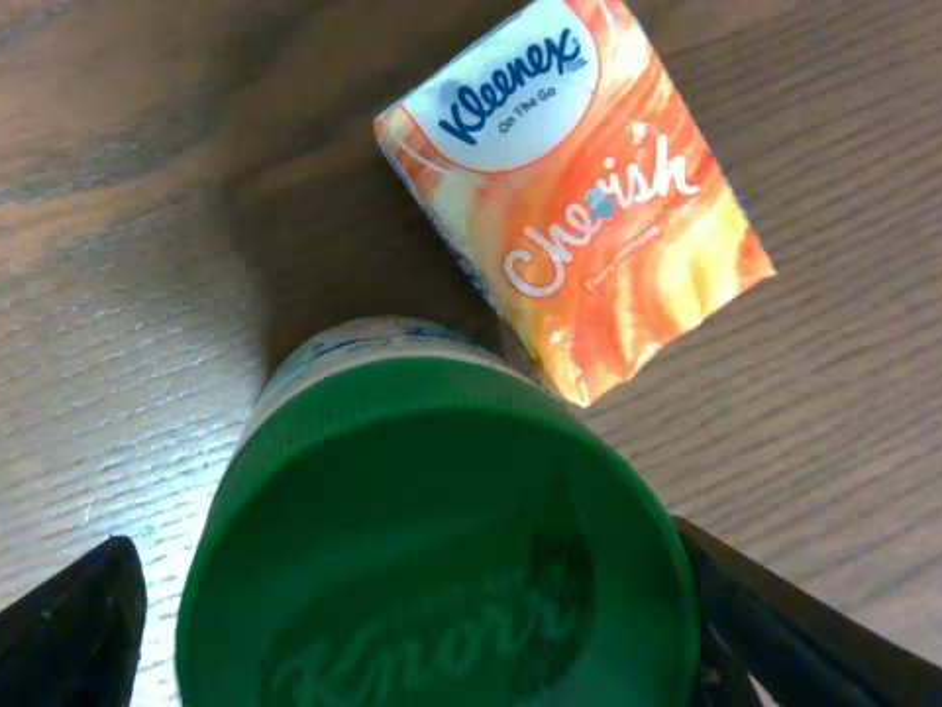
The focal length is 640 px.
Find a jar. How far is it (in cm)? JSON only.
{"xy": [434, 541], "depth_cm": 7.4}
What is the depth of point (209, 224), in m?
0.149
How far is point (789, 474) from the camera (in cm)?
16.9
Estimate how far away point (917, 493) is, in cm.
17.3
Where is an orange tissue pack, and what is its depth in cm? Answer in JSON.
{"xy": [574, 187], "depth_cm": 12.5}
